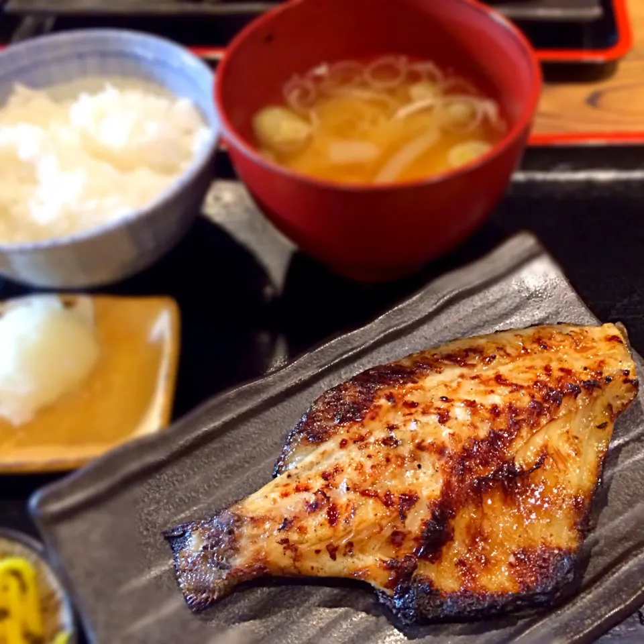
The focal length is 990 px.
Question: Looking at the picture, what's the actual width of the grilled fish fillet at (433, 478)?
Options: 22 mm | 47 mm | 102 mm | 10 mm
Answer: 102 mm

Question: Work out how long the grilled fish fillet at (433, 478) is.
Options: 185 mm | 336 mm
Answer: 185 mm

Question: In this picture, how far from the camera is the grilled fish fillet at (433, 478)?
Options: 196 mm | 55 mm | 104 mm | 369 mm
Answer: 369 mm

